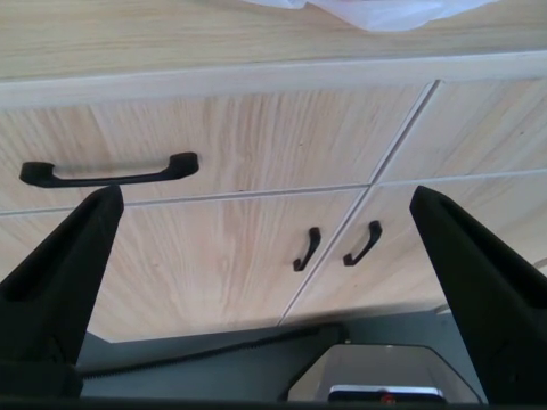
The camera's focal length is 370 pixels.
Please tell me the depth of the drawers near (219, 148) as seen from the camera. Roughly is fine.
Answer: 11 inches.
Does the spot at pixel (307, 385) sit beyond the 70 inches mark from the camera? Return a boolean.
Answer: False
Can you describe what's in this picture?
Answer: A pale wood-grain cabinet with black handles is seen from above between two dark gripper fingers, with a whitish plastic-like item on its top and a silvery device and a dark cable near the grey floor.
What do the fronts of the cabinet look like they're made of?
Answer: They seem to be made of light wood or a wood-look laminate.
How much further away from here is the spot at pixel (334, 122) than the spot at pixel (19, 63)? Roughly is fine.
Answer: 3 inches.
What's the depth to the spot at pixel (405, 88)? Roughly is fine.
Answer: 10 inches.
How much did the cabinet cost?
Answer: I can't tell the cabinet's price from this photo.
